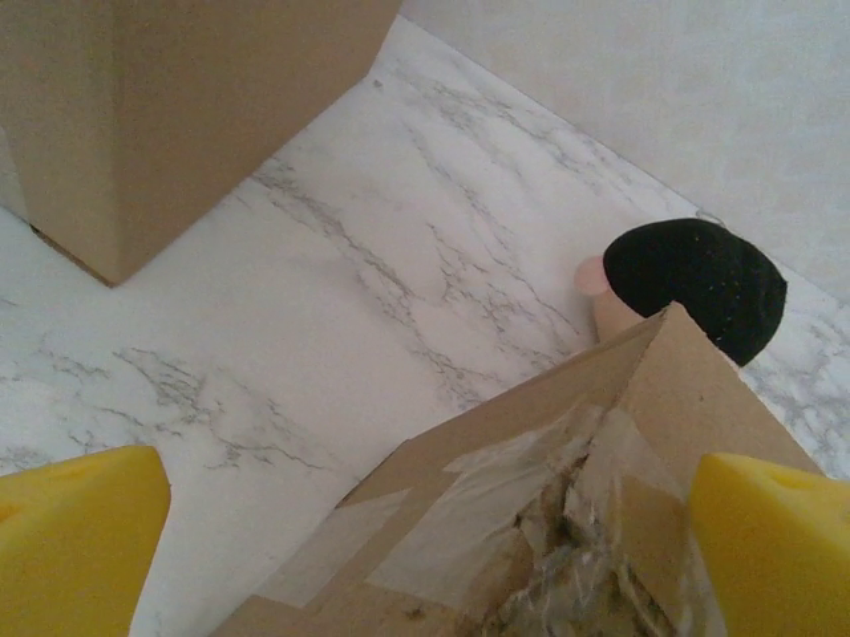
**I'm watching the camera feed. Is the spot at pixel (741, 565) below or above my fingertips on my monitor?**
below

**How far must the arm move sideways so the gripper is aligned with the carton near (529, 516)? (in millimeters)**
right: 16

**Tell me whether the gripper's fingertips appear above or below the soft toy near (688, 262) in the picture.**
below

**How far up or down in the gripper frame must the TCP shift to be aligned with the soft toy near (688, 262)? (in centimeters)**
down: 4.4

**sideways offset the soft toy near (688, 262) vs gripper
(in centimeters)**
right: 14.4

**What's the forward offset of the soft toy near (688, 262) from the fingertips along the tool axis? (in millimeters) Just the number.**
202

